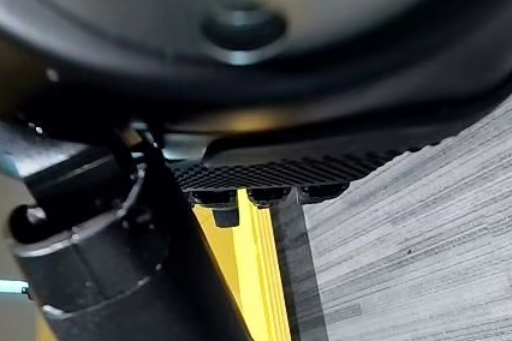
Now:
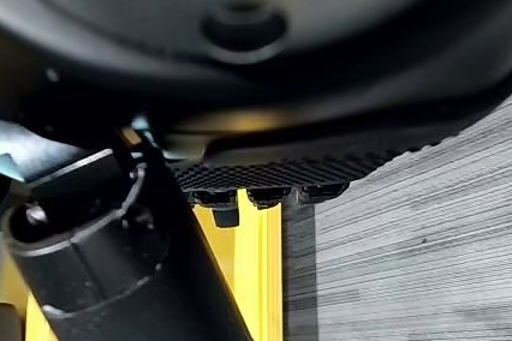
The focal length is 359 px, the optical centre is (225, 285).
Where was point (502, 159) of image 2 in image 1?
[464, 170]
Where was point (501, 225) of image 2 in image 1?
[474, 228]
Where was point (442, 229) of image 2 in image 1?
[423, 239]
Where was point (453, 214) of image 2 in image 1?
[430, 224]
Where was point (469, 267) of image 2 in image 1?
[453, 270]
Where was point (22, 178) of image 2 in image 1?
on the gripper
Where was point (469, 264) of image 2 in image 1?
[453, 268]
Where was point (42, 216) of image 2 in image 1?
on the gripper
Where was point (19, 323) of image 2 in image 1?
out of view
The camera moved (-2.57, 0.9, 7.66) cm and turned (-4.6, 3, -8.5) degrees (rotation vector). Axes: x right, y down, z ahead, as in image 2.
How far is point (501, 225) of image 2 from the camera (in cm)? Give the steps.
Match in image 1: (474, 228)
Lens distortion: small
With the camera's turn undone = (474, 228) rotated by (4.6, -3, 8.5) degrees = (457, 236)
Parallax in x = 457 - 501 = -44 px
Pixels from centre = 457 - 225 = 232 px
Depth = (focal length * move right - pixels from centre * move ahead) / parallax = (359 * (-2.57) - 232 * 7.66) / (-44) = (-922.63 - 1777.12) / (-44) = -2699.75 / (-44) = 61.4 cm
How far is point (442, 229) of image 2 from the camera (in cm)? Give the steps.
Match in image 1: (423, 239)
Lens distortion: small
With the camera's turn undone = (423, 239) rotated by (4.6, -3, 8.5) degrees = (408, 239)
Parallax in x = 408 - 442 = -34 px
Pixels from centre = 408 - 225 = 183 px
Depth = (focal length * move right - pixels from centre * move ahead) / parallax = (359 * (-2.57) - 183 * 7.66) / (-34) = (-922.63 - 1401.78) / (-34) = -2324.41 / (-34) = 68.4 cm
